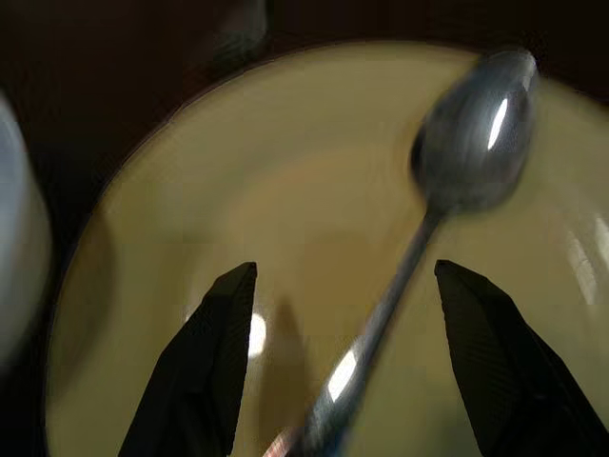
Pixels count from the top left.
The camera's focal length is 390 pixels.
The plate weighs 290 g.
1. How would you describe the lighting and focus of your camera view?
Dim and blurry, with bright reflections
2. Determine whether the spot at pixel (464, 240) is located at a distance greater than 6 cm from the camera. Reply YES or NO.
YES
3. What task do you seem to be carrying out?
I seem to be picking up a metal spoon from a yellowish plate or placing it there.
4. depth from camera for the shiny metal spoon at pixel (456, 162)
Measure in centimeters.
Roughly 13.5 cm
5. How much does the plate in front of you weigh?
290 g
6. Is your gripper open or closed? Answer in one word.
Open
